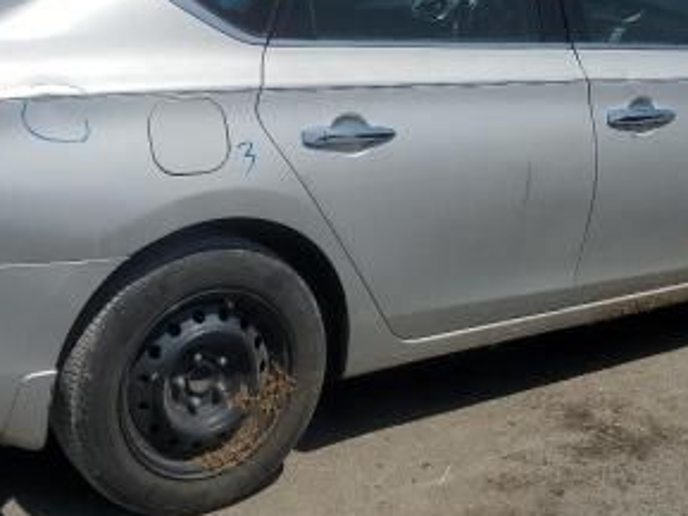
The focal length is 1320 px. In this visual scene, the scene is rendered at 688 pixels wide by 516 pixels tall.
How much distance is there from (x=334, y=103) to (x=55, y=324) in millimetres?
899

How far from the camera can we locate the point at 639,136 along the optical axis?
3.97 m

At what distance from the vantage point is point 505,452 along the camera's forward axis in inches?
154

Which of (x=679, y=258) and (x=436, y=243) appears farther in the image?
(x=679, y=258)

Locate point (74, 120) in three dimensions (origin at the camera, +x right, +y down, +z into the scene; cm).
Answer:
(-61, -31, 294)

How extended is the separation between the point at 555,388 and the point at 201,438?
146cm

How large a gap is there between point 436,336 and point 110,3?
135cm

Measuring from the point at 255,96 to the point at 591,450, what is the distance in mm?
1538

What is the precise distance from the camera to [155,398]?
3.24 meters

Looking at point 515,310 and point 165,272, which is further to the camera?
point 515,310

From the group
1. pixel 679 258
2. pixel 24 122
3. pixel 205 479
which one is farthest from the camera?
pixel 679 258

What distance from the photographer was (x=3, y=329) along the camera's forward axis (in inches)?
116

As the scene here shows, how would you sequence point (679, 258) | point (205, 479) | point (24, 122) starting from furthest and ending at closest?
point (679, 258), point (205, 479), point (24, 122)

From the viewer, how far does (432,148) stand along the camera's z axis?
3512mm

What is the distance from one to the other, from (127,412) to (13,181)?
0.67 metres

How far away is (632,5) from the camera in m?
4.10

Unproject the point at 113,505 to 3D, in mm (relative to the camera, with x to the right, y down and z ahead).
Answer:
(-595, 635, 3424)

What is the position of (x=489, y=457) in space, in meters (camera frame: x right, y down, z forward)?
(0.42, 0.57, 3.87)

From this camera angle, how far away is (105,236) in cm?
299

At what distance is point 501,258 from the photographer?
3.77 m

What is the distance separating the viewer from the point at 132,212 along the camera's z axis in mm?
3001

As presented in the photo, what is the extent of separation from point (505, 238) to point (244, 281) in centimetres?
87
